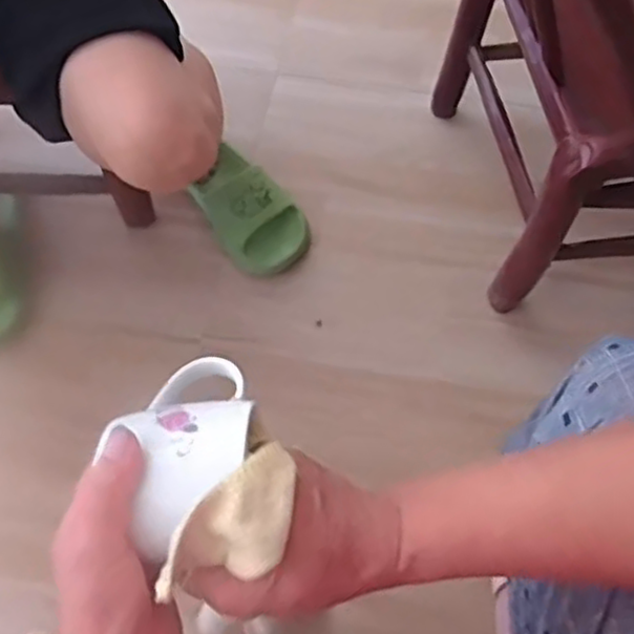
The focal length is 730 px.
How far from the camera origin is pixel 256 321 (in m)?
0.93

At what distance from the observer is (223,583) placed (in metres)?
0.40

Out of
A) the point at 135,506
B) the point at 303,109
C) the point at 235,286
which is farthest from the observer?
the point at 303,109

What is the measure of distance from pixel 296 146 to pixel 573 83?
1.546 ft

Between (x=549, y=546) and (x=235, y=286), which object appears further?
(x=235, y=286)

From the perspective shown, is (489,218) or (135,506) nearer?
(135,506)

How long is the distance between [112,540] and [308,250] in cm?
63.3

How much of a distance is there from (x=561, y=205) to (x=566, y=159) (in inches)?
1.87

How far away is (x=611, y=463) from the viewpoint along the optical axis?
1.282ft

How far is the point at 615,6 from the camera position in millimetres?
477

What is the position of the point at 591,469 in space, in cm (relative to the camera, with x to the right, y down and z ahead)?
(14.2, 7.3, 39.5)

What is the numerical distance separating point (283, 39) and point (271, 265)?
0.49 m

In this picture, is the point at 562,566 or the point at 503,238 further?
the point at 503,238

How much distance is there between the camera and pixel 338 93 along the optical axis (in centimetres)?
108.4

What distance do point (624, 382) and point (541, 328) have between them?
19.24 inches

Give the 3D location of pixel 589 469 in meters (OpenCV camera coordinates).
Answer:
(0.141, 0.073, 0.396)

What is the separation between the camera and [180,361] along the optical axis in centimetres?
91.1

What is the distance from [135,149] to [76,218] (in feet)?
1.22

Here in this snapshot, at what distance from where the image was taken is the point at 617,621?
17.91 inches

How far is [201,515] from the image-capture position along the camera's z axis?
0.38m

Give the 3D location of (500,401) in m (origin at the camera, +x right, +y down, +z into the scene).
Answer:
(0.215, 0.088, 0.884)

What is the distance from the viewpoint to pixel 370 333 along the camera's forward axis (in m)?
0.95

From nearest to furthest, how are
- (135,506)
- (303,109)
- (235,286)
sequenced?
(135,506)
(235,286)
(303,109)
